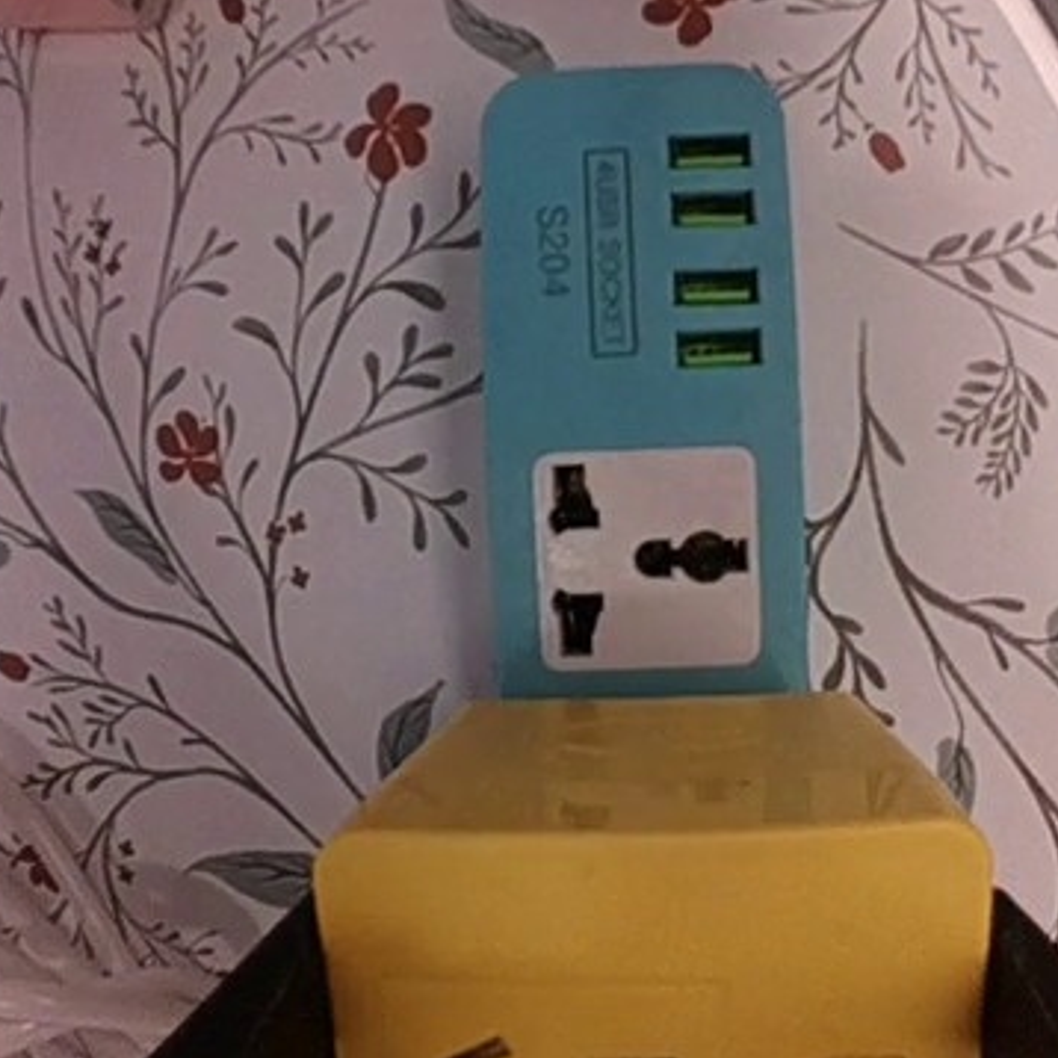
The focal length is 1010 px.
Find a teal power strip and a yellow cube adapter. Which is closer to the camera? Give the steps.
Teal power strip: at (642, 255), depth ≈ 15.2 cm
Yellow cube adapter: at (681, 926), depth ≈ 7.6 cm
Comparison: 7.6 < 15.2
Closer to the camera: yellow cube adapter
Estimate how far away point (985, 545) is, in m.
0.182
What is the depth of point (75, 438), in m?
0.185
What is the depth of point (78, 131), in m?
0.186
